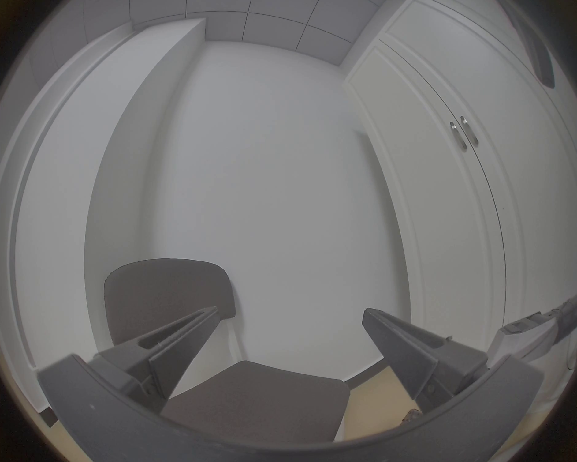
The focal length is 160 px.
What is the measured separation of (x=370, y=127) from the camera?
64.5 centimetres

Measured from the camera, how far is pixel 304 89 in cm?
92.0

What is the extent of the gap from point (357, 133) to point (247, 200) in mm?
932

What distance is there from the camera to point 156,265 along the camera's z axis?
13.11 inches

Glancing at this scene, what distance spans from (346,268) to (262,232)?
0.419 metres

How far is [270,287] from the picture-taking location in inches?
23.20

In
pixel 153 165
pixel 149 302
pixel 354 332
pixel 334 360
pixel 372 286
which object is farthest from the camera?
pixel 372 286

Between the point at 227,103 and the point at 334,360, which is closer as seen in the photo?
the point at 334,360

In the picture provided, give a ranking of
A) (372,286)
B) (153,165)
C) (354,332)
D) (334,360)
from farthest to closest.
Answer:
1. (372,286)
2. (354,332)
3. (334,360)
4. (153,165)

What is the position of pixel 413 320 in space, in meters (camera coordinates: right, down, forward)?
(0.543, 0.384, 0.516)

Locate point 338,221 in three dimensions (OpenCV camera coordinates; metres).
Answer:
(0.240, -0.046, 0.745)

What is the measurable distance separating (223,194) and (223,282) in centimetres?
33.8

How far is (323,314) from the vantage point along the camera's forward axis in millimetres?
630

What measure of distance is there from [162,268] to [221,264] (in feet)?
0.736

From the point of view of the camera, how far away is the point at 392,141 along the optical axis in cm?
55.8

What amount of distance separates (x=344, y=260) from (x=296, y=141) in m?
0.648

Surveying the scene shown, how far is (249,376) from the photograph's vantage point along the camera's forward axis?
34.5 cm

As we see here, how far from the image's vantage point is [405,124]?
18.61 inches

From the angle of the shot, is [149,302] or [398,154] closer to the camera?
[149,302]

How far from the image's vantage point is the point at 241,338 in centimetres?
51.4

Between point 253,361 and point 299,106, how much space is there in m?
1.370

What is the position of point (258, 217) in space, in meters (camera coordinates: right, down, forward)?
(-0.121, -0.052, 0.629)
